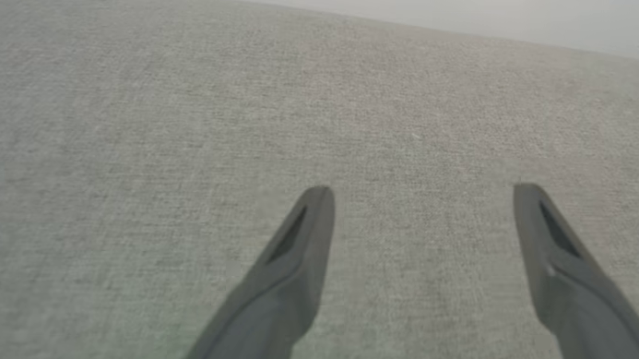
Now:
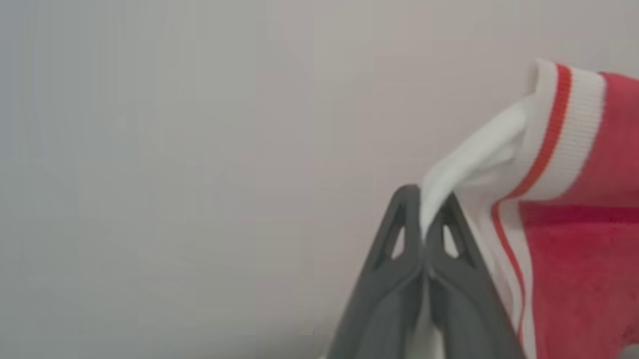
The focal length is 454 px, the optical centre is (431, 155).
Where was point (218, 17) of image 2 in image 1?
out of view
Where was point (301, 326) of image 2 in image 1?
out of view
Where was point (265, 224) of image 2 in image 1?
out of view
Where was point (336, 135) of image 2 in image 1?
out of view
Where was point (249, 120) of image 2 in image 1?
out of view
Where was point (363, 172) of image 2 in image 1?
out of view
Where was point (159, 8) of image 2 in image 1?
out of view
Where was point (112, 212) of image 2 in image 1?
out of view
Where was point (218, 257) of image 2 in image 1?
out of view
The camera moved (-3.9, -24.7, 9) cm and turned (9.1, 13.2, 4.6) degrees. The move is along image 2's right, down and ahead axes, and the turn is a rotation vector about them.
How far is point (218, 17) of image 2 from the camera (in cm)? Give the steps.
Match in image 1: out of view, so can't triangulate
Depth by eye: about 27.0 cm
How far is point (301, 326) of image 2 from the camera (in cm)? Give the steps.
Match in image 1: out of view, so can't triangulate
Depth by eye: about 41.3 cm
